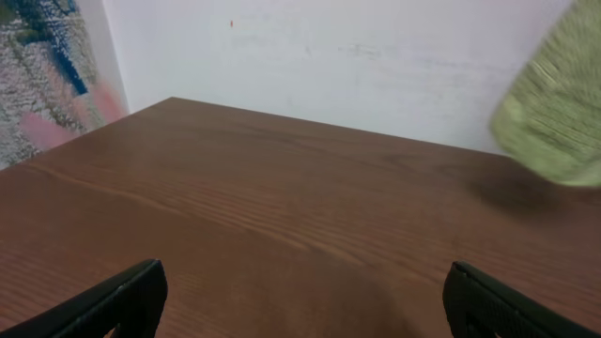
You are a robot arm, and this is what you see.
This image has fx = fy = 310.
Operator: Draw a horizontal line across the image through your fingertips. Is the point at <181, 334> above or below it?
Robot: In the image, the point at <181, 334> is below the fingertips.
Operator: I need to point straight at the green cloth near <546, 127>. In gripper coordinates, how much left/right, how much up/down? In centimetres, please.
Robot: It's 24.4 cm to the right and 2.4 cm down in the gripper's frame.
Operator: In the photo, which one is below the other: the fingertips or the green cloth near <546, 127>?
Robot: The fingertips appear below the green cloth near <546, 127> in the photo.
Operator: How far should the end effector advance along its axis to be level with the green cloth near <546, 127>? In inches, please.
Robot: The green cloth near <546, 127>: 8.7 in.
